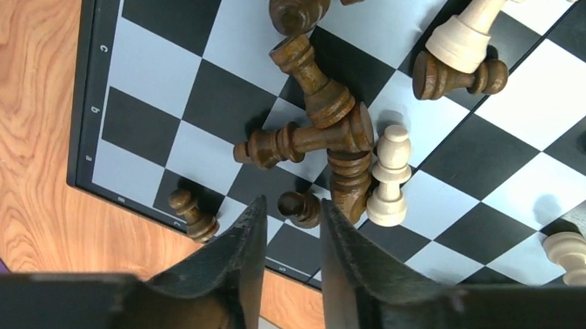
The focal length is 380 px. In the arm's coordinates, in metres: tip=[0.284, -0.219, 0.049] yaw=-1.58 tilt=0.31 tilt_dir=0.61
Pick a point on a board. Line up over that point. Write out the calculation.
Board: pixel (181, 84)
Spot straight below the gripper: (302, 173)
Offset right in the image: about -0.049 m
Offset up in the image: about 0.039 m
Image right, in the arm's axes = (cos(yaw), sin(yaw)) = (cos(-1.58), sin(-1.58)) = (-0.009, -1.000)
Image up, in the arm's axes = (-sin(yaw), cos(yaw)) = (1.000, -0.009)
Move = offset right * image right + offset up * image up = -0.049 * (-0.009, -1.000) + 0.039 * (1.000, -0.009) = (0.039, 0.049) m
Target = tip + move = (0.284, -0.219) + (0.039, 0.049) = (0.323, -0.170) m
Distance to move = sqrt(0.039^2 + 0.049^2) = 0.063 m
Lined up already (within 0.02 m)? 0.063 >= 0.02, so no
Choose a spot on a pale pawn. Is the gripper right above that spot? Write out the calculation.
Pale pawn: pixel (386, 206)
Spot straight below the gripper: (302, 173)
Offset right in the image: about 0.037 m
Offset up in the image: about -0.001 m
Image right, in the arm's axes = (cos(yaw), sin(yaw)) = (cos(-1.58), sin(-1.58)) = (-0.009, -1.000)
Image up, in the arm's axes = (-sin(yaw), cos(yaw)) = (1.000, -0.009)
Move = offset right * image right + offset up * image up = 0.037 * (-0.009, -1.000) + (-0.001) * (1.000, -0.009) = (-0.001, -0.037) m
Target = tip + move = (0.284, -0.219) + (-0.001, -0.037) = (0.283, -0.256) m
Distance to move = sqrt((-0.001)^2 + (-0.037)^2) = 0.037 m
Lined up (within 0.02 m)? 0.037 >= 0.02, so no
